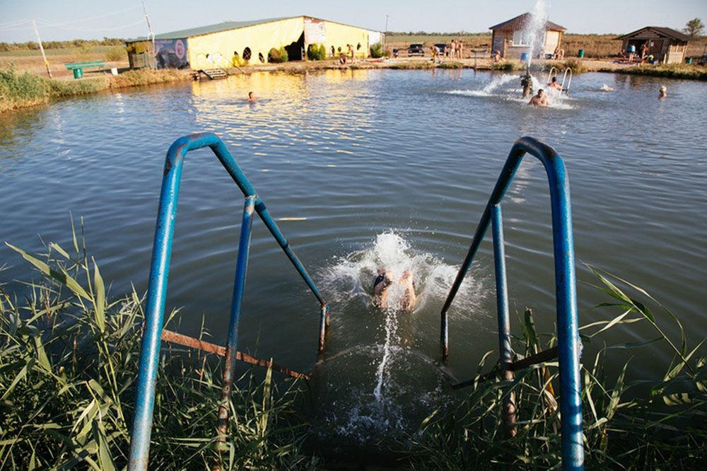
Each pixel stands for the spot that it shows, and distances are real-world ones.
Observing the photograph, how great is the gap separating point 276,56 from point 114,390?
4294 cm

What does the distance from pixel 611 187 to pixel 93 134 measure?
15068mm

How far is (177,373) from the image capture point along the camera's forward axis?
3.83m

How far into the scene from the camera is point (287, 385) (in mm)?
4004

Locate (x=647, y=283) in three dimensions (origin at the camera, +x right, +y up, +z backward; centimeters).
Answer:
(364, -60, -550)

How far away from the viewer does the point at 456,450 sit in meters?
2.45

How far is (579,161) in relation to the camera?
10641 mm

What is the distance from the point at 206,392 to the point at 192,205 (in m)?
6.24

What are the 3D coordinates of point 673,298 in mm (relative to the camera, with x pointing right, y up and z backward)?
(3721, -736, -5164)

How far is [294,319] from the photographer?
16.6ft

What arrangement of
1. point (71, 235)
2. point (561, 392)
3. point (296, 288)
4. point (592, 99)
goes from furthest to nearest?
point (592, 99) > point (71, 235) > point (296, 288) > point (561, 392)

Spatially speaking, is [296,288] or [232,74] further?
[232,74]

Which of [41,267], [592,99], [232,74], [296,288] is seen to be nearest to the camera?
[41,267]

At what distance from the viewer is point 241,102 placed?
2116 cm

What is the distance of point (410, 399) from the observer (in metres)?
3.80

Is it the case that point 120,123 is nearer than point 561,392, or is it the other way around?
point 561,392

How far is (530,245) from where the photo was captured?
259 inches

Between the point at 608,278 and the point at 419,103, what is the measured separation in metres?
16.1

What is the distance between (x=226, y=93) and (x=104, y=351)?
2413 centimetres

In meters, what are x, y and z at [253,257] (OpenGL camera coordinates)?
(-1.45, -0.31, -6.42)

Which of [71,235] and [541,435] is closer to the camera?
[541,435]

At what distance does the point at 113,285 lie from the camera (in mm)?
5559

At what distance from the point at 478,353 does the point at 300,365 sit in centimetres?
176
